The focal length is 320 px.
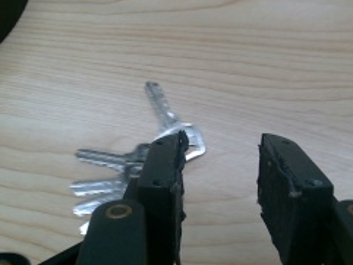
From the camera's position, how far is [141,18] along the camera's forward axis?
199 mm

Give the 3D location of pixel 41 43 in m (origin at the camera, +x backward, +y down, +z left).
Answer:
(-0.204, -0.055, 0.083)

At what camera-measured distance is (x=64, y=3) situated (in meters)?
0.211

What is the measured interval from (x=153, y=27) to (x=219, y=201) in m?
0.111

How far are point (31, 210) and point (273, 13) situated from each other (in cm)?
17.4

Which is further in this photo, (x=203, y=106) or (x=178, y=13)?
(x=178, y=13)

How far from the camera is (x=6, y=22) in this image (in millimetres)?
206

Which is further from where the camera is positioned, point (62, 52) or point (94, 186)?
point (62, 52)

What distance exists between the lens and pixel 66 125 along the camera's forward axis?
18.4cm

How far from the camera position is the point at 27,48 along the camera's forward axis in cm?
20.5

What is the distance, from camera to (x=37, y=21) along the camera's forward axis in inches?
8.29

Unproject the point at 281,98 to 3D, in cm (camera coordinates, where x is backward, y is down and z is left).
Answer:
(-16.8, -1.8, -5.7)

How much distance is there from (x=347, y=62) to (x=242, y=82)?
0.058m

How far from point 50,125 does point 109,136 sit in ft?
0.118

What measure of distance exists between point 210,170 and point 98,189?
5.9cm

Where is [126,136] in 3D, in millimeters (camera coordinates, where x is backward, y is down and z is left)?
(-175, 3, 27)

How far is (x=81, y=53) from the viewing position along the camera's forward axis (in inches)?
7.77

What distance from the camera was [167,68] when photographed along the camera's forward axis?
0.607 ft

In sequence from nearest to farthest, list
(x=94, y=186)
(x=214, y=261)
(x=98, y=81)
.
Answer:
(x=214, y=261) → (x=94, y=186) → (x=98, y=81)

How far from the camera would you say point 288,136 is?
0.530 feet

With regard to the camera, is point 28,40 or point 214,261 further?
point 28,40

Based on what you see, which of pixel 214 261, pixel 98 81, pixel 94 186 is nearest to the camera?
pixel 214 261
